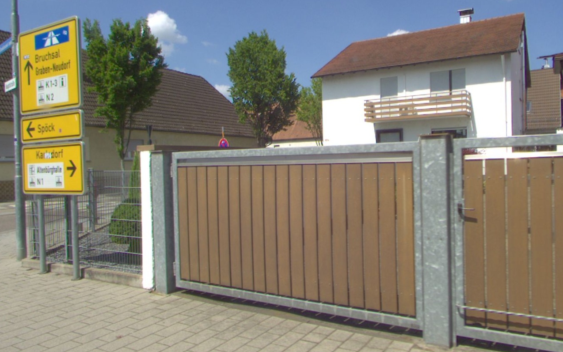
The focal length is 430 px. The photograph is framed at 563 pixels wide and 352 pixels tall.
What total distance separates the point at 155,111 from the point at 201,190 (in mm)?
27047

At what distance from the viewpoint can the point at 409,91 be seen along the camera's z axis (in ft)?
73.1

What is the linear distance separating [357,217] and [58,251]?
5.83m

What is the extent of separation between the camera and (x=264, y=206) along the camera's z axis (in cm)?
438

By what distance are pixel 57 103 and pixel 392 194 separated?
4656mm

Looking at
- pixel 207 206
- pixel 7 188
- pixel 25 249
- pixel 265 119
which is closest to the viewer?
pixel 207 206

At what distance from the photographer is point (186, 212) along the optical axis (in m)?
5.01

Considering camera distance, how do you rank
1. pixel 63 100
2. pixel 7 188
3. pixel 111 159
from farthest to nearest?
pixel 111 159 > pixel 7 188 > pixel 63 100

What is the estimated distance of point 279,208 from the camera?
428 centimetres

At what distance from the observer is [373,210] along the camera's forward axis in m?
3.72

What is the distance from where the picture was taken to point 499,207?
3.17 metres

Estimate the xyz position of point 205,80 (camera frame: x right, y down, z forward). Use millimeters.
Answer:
(-6540, -8058, 38403)

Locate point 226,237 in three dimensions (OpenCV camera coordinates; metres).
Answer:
(-0.58, 0.63, 4.69)

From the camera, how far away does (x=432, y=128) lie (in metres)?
21.7

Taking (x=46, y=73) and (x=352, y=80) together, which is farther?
(x=352, y=80)

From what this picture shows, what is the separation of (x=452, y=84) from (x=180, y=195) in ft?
63.3

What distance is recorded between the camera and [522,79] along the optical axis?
81.8ft

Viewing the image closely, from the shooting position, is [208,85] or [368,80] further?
[208,85]

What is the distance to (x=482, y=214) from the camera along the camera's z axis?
3.21 m

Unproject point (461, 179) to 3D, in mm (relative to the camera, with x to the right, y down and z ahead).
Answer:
(1408, 23, 3305)

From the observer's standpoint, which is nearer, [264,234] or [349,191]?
[349,191]

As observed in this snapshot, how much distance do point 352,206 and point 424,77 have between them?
19852mm

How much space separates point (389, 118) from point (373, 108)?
1.00 m
